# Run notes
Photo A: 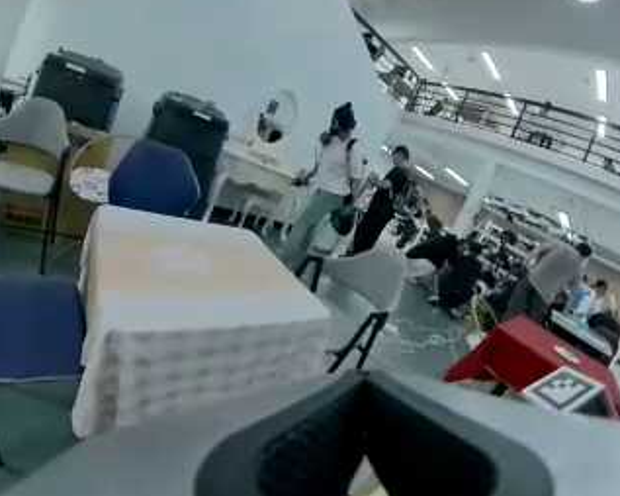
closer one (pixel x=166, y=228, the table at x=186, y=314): table at x=186, y=314
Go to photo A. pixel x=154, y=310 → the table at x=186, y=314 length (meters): 0.07
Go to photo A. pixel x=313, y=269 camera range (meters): 1.57
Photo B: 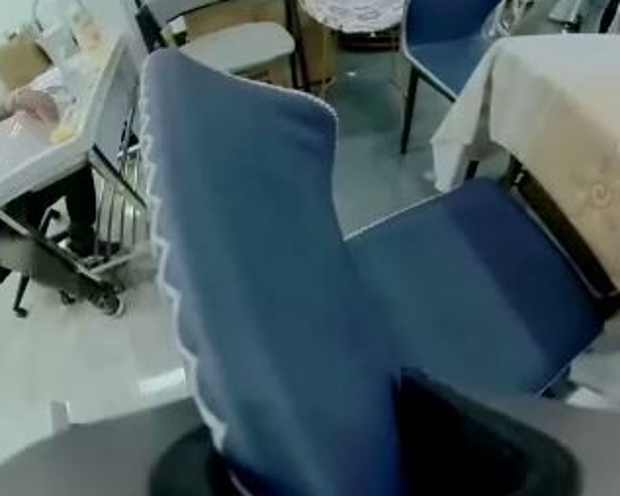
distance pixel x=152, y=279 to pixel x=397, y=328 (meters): 1.30
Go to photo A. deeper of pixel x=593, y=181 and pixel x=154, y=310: pixel x=593, y=181
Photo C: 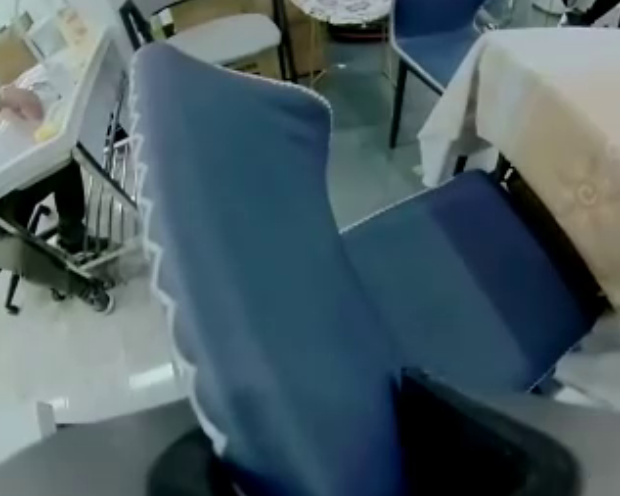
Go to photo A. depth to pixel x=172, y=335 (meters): 0.61
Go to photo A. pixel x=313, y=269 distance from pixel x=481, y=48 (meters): 6.96
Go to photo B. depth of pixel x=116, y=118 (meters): 0.90
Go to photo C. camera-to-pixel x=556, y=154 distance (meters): 0.35
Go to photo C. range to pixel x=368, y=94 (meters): 1.29
